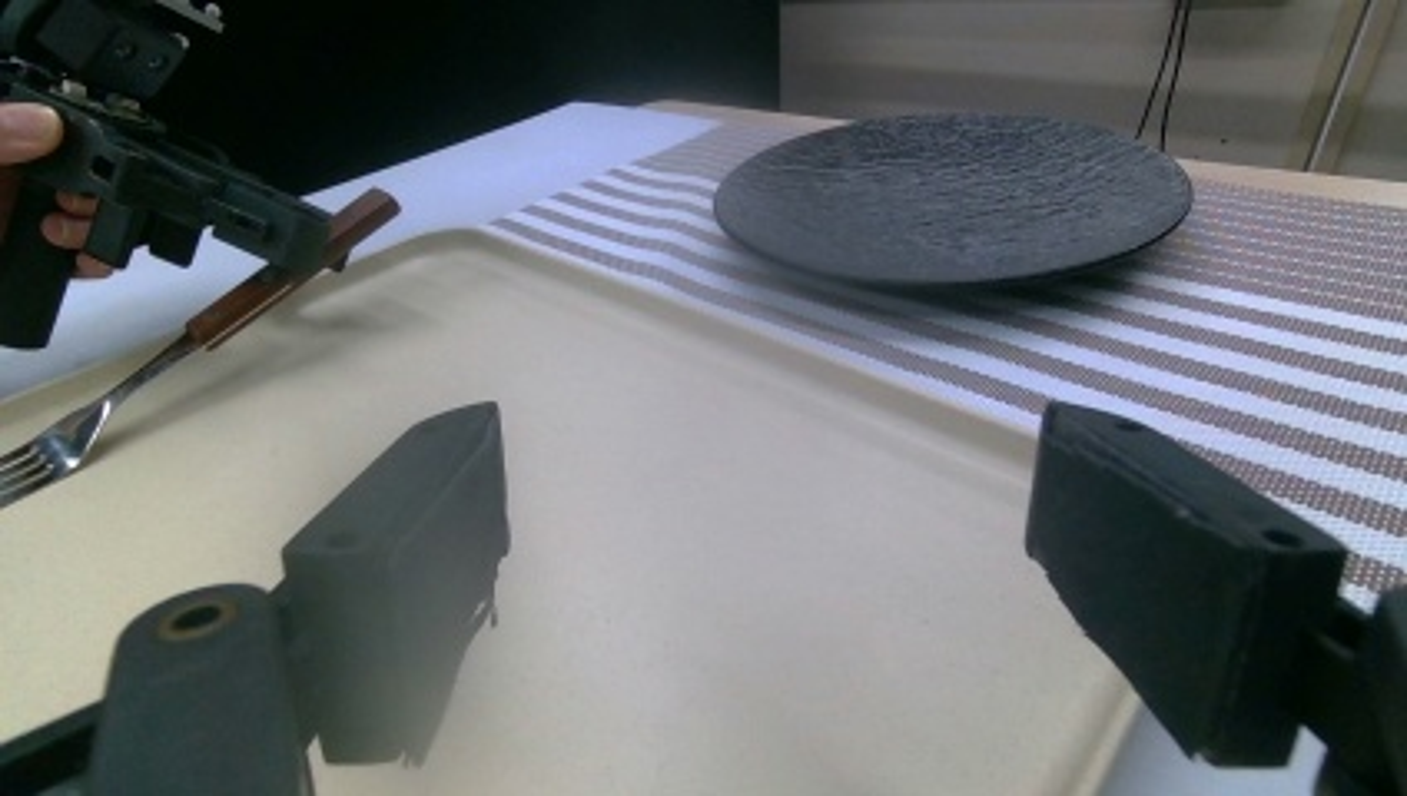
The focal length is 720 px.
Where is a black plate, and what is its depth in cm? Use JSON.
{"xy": [954, 197], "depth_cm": 35.5}
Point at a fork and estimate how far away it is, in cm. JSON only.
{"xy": [41, 462], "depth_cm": 26.5}
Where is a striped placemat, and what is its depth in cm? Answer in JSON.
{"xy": [1232, 339], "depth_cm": 24.4}
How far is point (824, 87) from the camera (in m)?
1.588
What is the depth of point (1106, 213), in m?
0.307
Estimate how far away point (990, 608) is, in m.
0.166
